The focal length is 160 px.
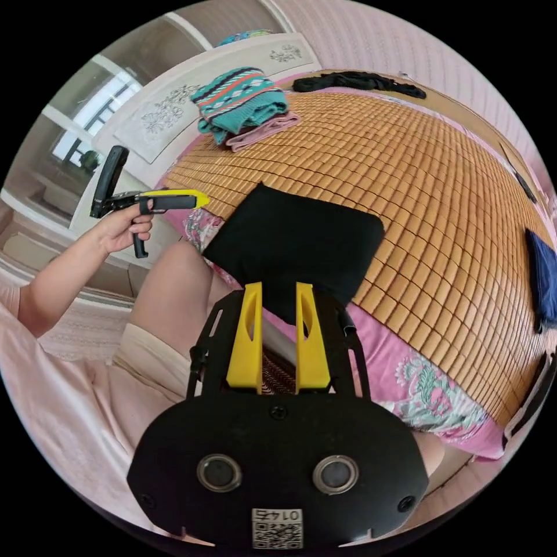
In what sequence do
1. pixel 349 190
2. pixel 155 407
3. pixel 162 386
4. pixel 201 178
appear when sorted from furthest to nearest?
pixel 201 178, pixel 349 190, pixel 162 386, pixel 155 407

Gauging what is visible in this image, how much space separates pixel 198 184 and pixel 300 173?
0.382 m

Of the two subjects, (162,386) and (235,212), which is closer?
(162,386)

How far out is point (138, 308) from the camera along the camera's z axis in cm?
26.7

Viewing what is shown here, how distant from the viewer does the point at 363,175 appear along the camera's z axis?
10.81 inches

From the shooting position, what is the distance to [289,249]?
280mm

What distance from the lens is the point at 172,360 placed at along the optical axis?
9.33 inches

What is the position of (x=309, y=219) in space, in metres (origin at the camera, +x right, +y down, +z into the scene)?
(0.054, -0.120, 0.278)

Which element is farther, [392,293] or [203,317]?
[203,317]

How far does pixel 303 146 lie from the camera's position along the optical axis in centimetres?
34.6

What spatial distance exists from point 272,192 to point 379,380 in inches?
16.07

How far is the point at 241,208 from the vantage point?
33.8 centimetres

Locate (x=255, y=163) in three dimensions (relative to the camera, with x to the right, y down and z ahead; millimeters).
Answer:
(-68, -342, 382)

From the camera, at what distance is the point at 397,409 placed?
0.174 meters

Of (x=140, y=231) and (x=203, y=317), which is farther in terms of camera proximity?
(x=203, y=317)

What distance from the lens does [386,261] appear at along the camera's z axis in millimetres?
227

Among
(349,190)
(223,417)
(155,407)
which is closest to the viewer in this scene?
(223,417)

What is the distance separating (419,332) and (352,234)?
0.190m

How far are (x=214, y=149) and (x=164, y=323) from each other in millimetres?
702

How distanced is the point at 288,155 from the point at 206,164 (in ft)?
1.213

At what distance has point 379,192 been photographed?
0.830ft

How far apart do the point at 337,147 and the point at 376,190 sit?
0.181m

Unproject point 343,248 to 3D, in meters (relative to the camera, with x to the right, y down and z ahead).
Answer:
(0.103, -0.060, 0.249)
